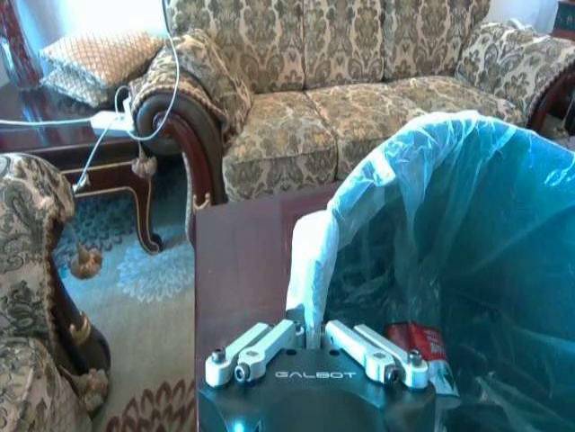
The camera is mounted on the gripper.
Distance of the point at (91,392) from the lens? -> That's 85.5 centimeters.
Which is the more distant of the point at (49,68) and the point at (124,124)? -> The point at (49,68) lies farther out.
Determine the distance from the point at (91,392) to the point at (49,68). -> Looks like 137.2 centimeters.
